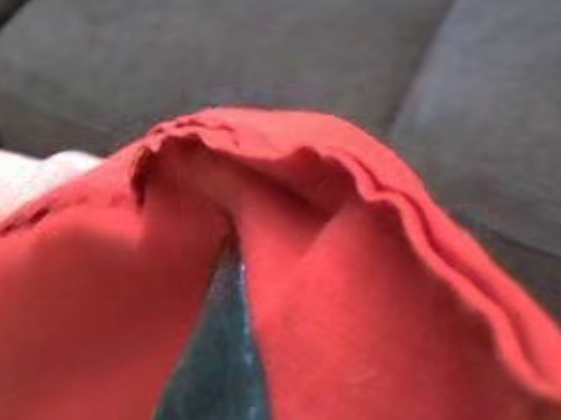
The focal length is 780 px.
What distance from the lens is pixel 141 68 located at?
0.777m

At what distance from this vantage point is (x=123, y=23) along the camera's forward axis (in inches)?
31.86

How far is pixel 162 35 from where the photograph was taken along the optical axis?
0.782 metres

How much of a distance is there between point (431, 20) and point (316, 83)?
0.122m

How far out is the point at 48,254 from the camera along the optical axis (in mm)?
117

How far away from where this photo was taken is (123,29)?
80.4 centimetres

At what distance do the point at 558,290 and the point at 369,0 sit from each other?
315 mm

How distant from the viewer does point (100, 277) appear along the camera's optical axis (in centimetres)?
11.1

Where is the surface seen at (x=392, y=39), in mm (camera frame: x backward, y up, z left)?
(-709, 151, -99)

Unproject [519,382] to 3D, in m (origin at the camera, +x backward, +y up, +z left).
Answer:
(-0.086, -0.019, -0.026)

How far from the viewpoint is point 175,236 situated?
102 millimetres

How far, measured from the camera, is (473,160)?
0.624 m

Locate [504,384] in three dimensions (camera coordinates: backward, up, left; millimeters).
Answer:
(-87, -20, -25)

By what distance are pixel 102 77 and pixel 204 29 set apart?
0.390 feet

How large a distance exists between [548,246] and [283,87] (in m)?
0.265

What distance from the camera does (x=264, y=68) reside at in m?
0.722
